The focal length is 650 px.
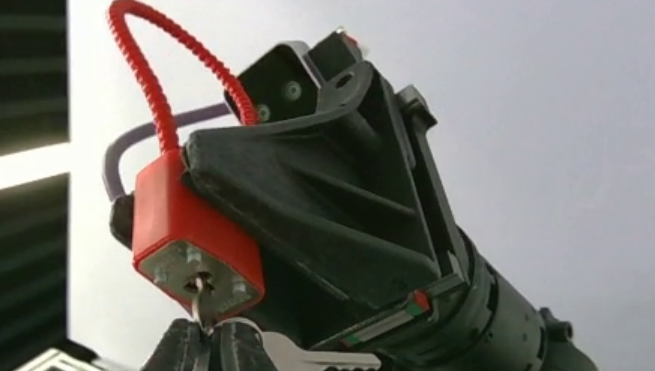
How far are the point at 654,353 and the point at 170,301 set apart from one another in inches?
22.52

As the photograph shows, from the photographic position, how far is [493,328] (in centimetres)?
26.7

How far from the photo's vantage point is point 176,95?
2.635ft

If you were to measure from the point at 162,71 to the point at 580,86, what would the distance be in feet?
1.515

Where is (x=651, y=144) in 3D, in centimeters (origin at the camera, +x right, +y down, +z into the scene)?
(29.2, -3.5, 65.1)

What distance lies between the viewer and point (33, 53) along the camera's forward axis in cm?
299.4

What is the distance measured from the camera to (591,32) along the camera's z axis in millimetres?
648

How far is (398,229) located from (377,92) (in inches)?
2.50

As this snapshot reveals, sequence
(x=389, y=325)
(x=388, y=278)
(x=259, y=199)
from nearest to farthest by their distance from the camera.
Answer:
(x=259, y=199), (x=388, y=278), (x=389, y=325)

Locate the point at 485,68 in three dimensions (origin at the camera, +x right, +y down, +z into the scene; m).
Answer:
(0.152, -0.113, 0.684)

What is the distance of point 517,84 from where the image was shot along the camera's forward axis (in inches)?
26.69

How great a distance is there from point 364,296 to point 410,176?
0.048 meters

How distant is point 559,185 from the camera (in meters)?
0.685

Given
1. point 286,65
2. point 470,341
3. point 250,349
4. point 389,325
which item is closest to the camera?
point 250,349

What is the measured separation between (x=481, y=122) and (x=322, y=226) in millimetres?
552

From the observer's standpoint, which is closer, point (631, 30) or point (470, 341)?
point (470, 341)

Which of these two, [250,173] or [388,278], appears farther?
[388,278]

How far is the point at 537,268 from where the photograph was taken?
709 mm

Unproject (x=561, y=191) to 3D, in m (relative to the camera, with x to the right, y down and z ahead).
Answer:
(0.226, 0.008, 0.686)

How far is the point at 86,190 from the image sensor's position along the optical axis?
0.891 meters

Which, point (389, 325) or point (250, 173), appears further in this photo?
point (389, 325)

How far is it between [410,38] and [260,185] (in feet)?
1.853

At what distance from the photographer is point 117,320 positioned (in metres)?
0.924
